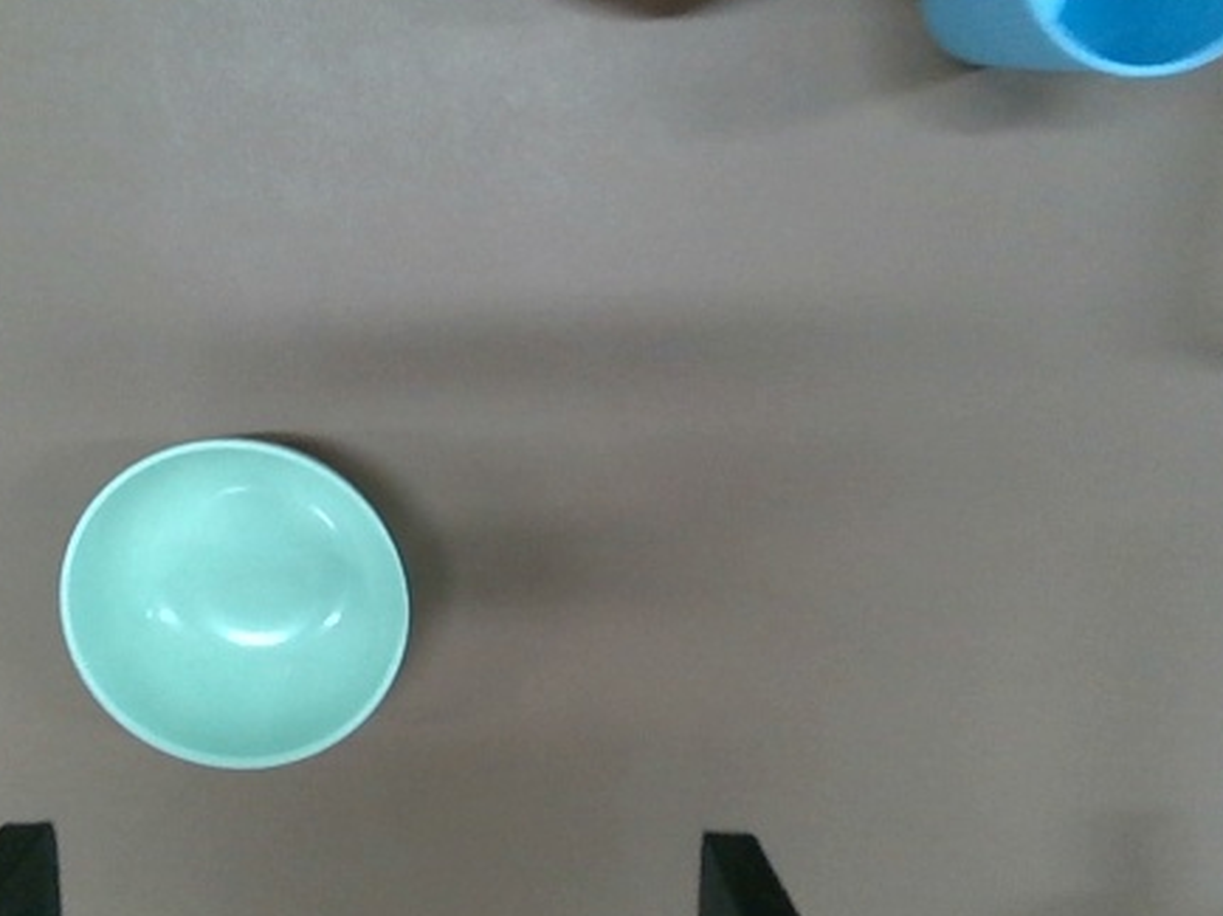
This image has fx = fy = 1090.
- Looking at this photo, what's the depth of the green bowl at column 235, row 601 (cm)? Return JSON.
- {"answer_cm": 47.3}
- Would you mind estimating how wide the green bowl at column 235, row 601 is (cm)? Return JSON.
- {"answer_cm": 13.8}
